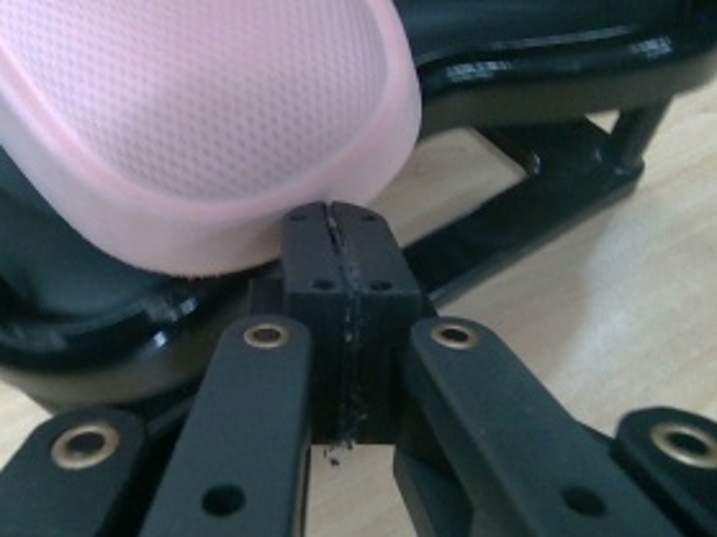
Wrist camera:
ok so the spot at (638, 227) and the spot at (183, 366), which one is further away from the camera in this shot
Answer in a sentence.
Of the spot at (638, 227) and the spot at (183, 366), the camera is farther from the spot at (638, 227).
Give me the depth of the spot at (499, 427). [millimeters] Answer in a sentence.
The distance from the camera to the spot at (499, 427) is 62 mm.
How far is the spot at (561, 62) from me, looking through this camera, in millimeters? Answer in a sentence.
The depth of the spot at (561, 62) is 168 mm.
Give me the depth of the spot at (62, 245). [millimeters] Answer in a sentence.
Looking through the camera, the spot at (62, 245) is about 130 mm away.
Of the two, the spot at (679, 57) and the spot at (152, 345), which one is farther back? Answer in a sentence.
Comparing the spot at (679, 57) with the spot at (152, 345), the object at greater depth is the spot at (679, 57).
